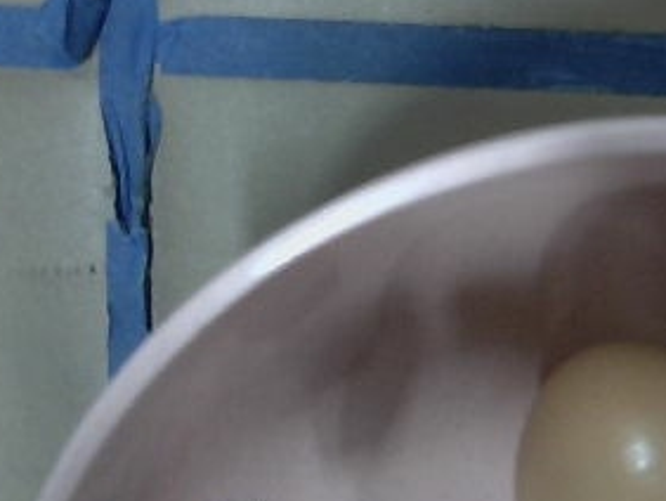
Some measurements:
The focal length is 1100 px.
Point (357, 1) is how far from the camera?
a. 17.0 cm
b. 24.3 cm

a.

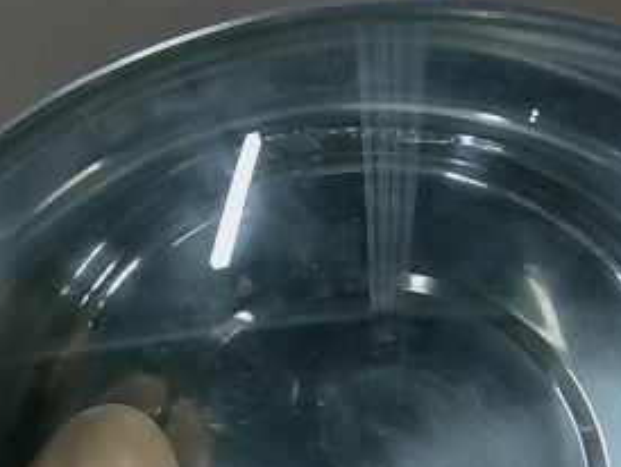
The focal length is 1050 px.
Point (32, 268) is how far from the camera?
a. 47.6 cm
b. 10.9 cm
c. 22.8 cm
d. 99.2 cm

c.

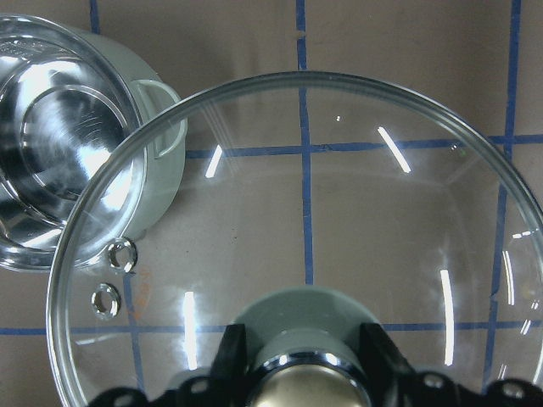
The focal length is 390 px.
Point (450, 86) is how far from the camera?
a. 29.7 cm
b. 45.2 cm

b.

